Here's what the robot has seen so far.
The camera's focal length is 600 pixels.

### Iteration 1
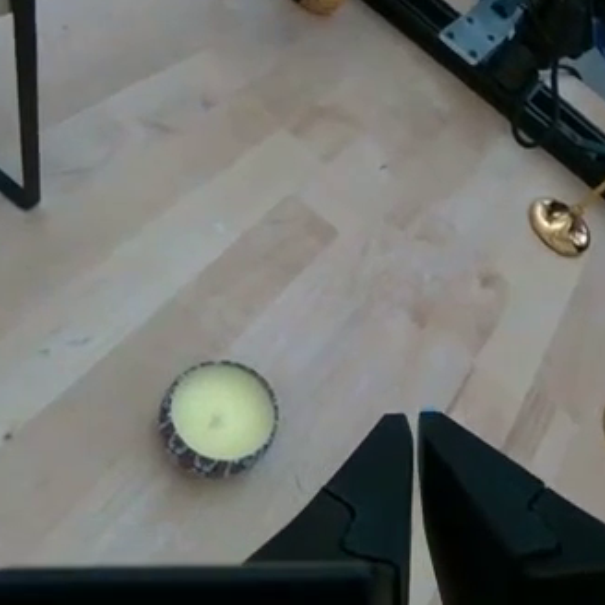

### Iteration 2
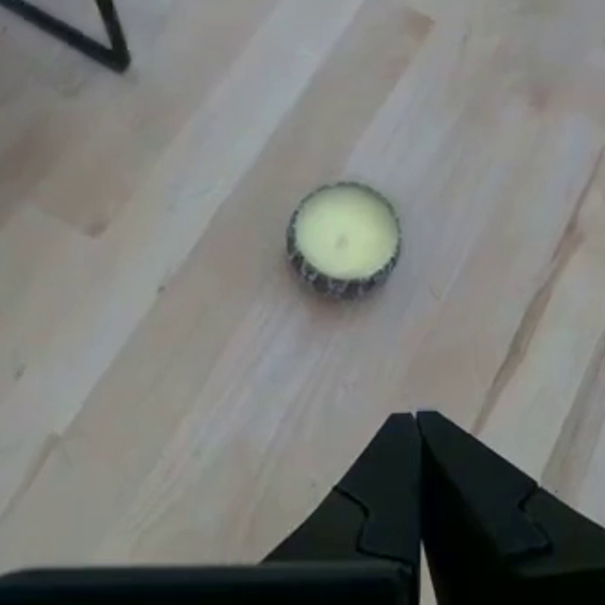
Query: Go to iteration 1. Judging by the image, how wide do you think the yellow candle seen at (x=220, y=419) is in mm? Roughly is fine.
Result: 63 mm, roughly.
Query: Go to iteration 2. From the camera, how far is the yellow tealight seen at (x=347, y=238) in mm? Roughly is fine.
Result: The depth is 325 mm.
